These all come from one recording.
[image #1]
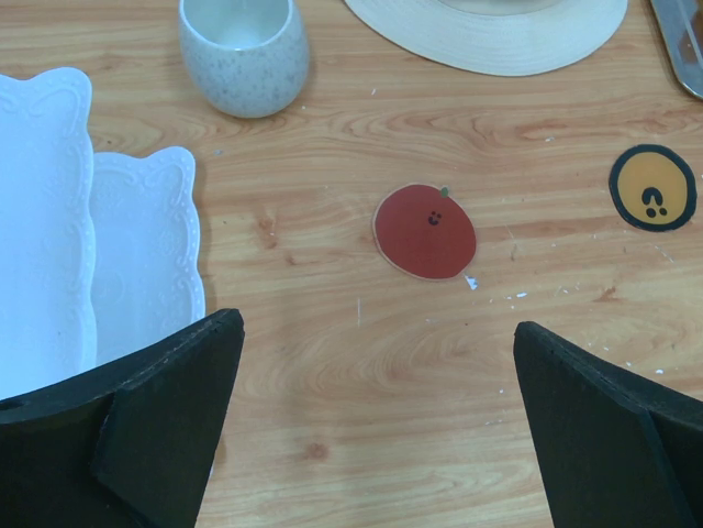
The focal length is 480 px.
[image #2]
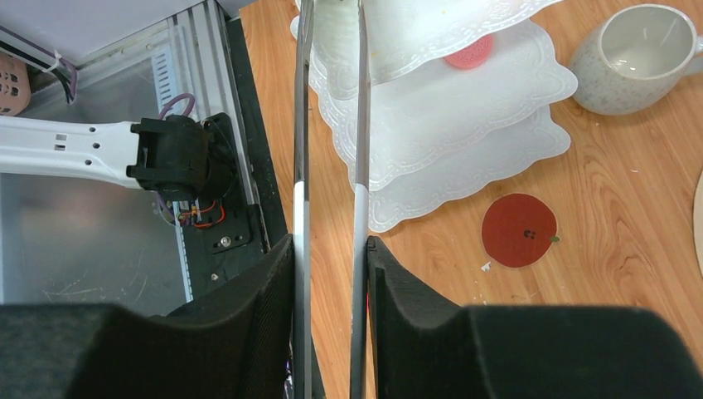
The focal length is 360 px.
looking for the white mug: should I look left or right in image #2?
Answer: right
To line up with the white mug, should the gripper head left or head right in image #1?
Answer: left
